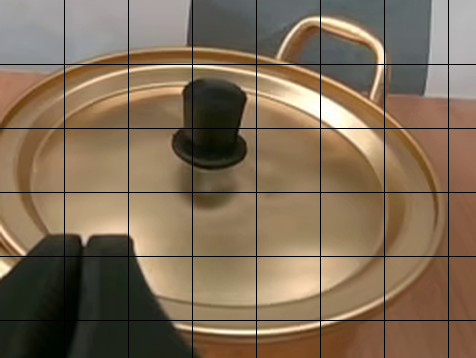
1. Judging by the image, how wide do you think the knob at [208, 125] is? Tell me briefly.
The knob at [208, 125] is approximately 2.1cm in width.
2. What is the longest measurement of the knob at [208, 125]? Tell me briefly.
Taking its longest dimension, the knob at [208, 125] measures about 3.3cm.
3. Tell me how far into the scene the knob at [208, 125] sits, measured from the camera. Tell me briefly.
Seen from the camera, the knob at [208, 125] lies at a depth of 25.6cm.
